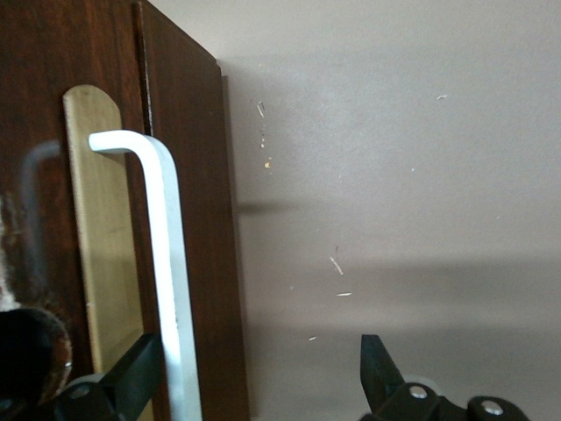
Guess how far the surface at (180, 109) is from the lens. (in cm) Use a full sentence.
Seen from the camera, the surface at (180, 109) lies at a depth of 21 centimeters.
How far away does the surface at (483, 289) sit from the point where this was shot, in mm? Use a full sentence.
From the viewpoint of this photo, the surface at (483, 289) is 243 millimeters away.
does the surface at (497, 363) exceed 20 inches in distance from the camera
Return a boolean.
False
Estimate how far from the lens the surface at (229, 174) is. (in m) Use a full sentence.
Relative to the camera, the surface at (229, 174) sits at a depth of 0.28 meters.
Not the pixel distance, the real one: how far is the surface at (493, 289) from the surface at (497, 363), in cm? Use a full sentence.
As the crow flies, the surface at (493, 289) to the surface at (497, 363) is 5 centimeters.
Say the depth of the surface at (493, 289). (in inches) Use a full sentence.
Seen from the camera, the surface at (493, 289) lies at a depth of 9 inches.
